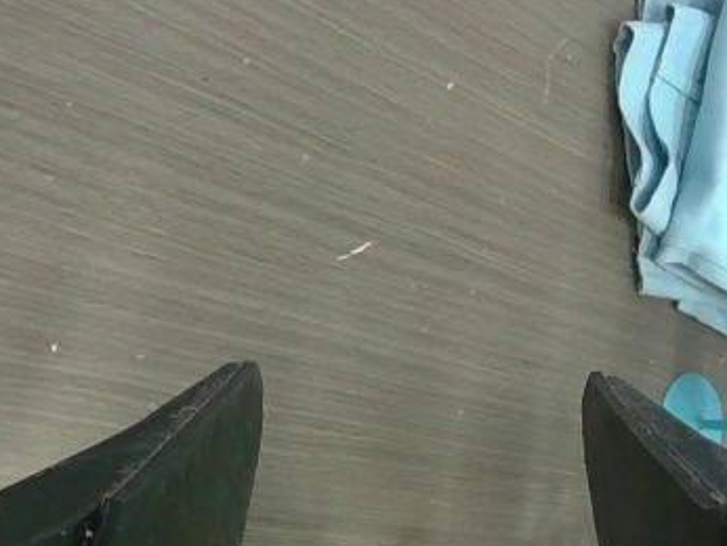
* **measured depth of pixel x=133, y=91 (mm):** 388
* **pixel x=194, y=465 to pixel x=452, y=32 dist (mm):** 430
* **viewer distance to pixel x=597, y=303 (mm):** 546
* **measured depth of pixel x=452, y=32 (mm):** 497
